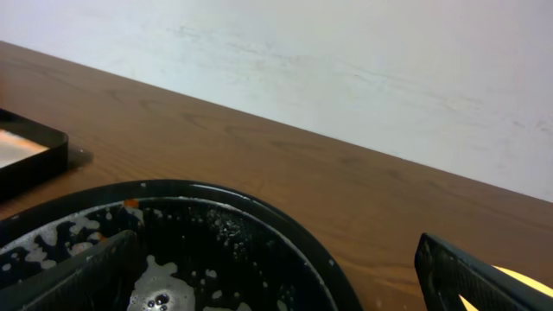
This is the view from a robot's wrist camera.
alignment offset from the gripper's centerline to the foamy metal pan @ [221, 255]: 5.5 centimeters to the left, then 14.5 centimeters down
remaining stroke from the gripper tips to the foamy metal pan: 14.9 centimeters
